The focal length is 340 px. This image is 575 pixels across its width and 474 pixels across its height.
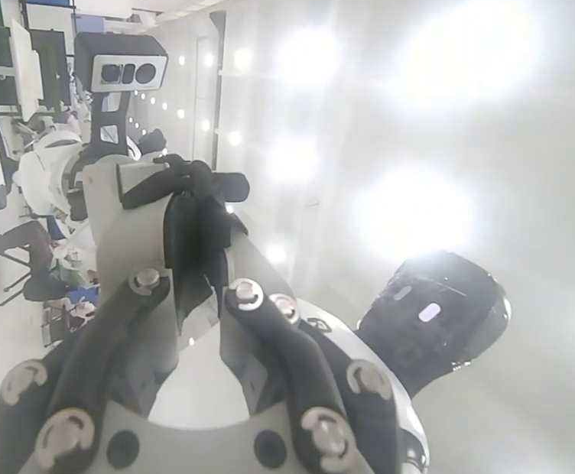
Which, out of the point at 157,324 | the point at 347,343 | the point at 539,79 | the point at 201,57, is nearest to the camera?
the point at 157,324

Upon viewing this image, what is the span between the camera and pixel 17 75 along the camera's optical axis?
1627 millimetres

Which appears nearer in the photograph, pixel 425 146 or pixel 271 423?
pixel 271 423

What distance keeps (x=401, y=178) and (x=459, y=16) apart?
1953 millimetres

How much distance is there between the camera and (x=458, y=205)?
471.7cm

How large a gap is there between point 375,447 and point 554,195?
15.852ft

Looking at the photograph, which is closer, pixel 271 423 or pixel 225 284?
pixel 271 423

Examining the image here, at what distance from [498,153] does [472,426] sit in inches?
132.64

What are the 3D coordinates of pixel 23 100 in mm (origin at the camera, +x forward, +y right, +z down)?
(1729, -1634, -850)

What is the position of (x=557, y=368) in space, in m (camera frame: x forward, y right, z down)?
(4.509, 2.657, 1.307)

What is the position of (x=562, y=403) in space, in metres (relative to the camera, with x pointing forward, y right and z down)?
(4.547, 2.701, 1.668)

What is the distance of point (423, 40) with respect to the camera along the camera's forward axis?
15.069 ft

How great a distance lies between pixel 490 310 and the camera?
2.093ft

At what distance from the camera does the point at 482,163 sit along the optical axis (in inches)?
176.29

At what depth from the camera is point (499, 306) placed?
648 mm

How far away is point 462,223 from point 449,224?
5.08 inches

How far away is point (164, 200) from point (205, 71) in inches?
315.90

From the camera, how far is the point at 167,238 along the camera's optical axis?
0.354 feet

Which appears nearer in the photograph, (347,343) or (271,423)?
(271,423)

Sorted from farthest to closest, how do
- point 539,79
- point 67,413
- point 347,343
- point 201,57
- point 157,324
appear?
point 201,57 → point 539,79 → point 347,343 → point 157,324 → point 67,413

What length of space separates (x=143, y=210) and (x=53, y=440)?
0.08 meters

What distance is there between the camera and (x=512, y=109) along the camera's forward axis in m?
4.20

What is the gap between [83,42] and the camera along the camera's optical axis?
7.85 inches
